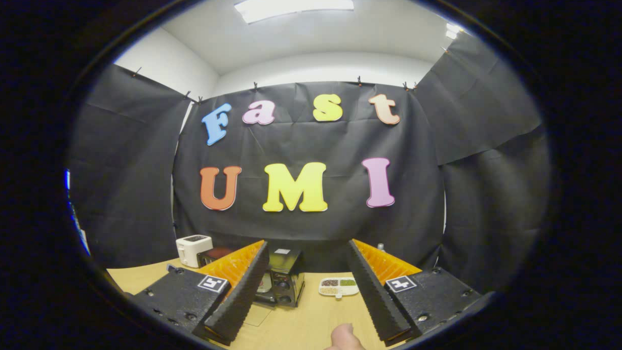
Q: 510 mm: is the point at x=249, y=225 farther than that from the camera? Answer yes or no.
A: yes
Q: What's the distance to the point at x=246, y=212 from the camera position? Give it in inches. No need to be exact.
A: Around 33 in.
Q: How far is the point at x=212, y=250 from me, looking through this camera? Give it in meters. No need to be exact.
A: The depth is 0.48 m.
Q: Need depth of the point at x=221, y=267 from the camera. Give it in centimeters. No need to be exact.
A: About 9 cm from the camera.
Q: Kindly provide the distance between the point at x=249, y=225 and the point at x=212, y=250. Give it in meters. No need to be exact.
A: Roughly 0.34 m.
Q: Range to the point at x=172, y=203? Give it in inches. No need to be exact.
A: Estimated at 30 in.
